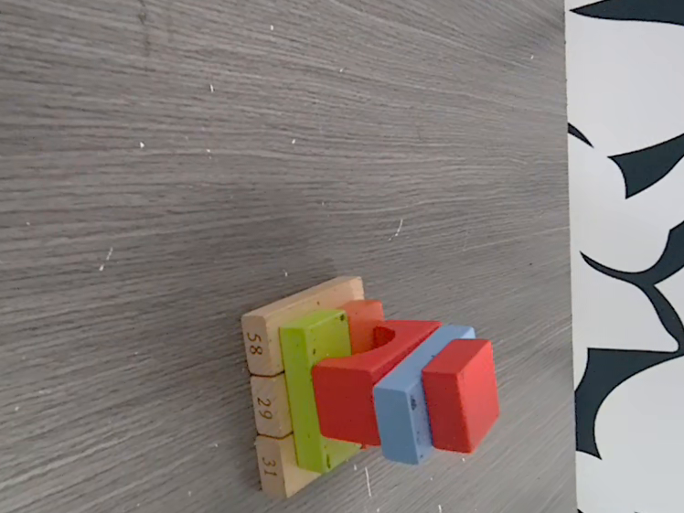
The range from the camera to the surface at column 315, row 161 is 30.5 cm.
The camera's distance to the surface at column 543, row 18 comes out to 59.1 cm.
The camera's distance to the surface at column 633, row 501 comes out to 69.4 cm.
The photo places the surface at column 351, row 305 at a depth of 28.4 cm.
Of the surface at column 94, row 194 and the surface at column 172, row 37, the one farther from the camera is the surface at column 172, row 37.
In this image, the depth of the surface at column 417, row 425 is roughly 21.9 cm.
